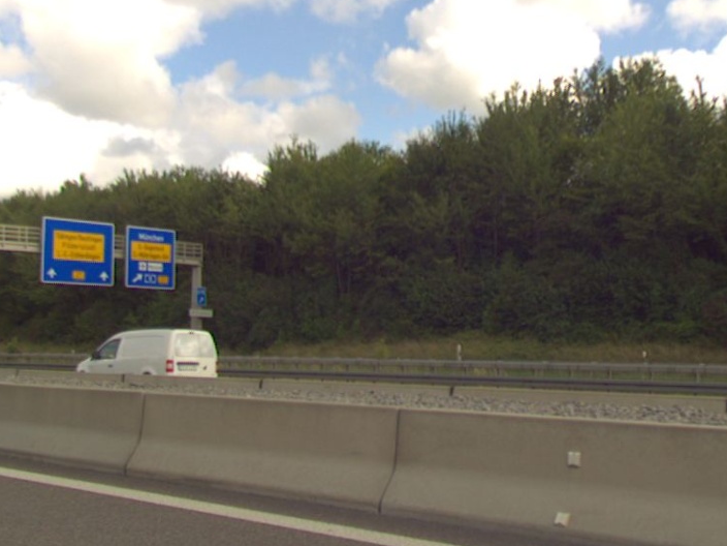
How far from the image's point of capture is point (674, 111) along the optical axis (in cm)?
5755

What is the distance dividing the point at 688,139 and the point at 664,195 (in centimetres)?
411

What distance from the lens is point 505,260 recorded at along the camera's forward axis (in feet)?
206

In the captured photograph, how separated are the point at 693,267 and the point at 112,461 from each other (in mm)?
47543

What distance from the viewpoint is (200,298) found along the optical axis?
7483 cm

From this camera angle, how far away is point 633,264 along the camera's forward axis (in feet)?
179

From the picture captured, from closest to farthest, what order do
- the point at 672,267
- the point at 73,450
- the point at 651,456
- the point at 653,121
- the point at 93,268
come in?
the point at 651,456
the point at 73,450
the point at 672,267
the point at 653,121
the point at 93,268

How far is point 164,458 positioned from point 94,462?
1.13m

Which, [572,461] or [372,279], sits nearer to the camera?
[572,461]

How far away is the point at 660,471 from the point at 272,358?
18943 millimetres

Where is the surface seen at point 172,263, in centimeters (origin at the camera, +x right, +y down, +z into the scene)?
(-1320, -63, 7262)

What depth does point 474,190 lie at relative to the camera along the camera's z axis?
6433 cm

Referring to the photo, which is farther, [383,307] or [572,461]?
[383,307]

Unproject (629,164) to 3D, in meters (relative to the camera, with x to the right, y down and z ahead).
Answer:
(15.05, -5.94, 57.72)

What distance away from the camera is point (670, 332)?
5202 centimetres

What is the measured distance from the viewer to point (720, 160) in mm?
53609

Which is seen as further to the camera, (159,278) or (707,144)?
(159,278)

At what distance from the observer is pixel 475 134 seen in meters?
65.2

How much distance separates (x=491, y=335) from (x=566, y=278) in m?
5.50

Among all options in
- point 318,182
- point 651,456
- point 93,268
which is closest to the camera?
point 651,456

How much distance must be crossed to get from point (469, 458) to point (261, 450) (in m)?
2.39

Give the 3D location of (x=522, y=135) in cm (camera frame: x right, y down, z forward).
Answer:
(959, -796, 6183)

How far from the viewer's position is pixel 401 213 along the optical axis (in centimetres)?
6759
